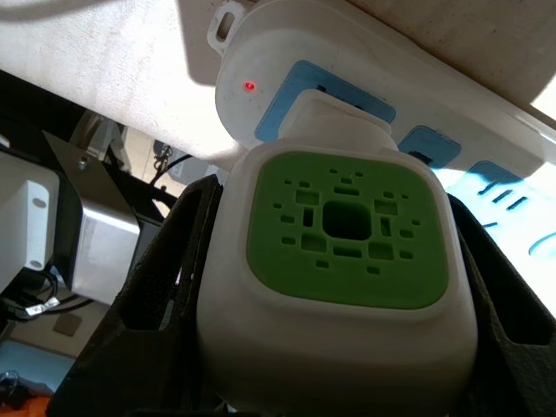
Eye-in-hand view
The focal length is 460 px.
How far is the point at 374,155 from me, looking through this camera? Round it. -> about 10 cm
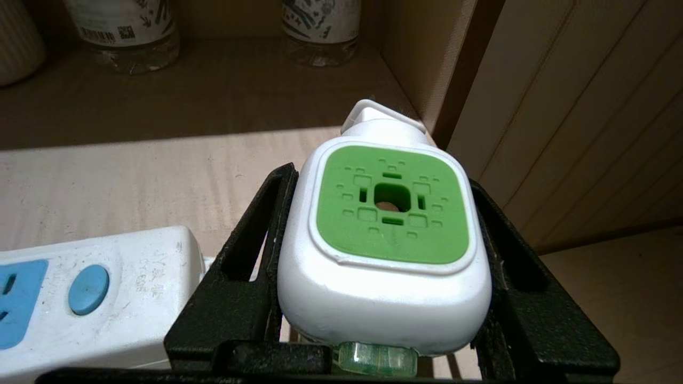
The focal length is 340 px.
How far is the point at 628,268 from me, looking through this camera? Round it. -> about 118 cm
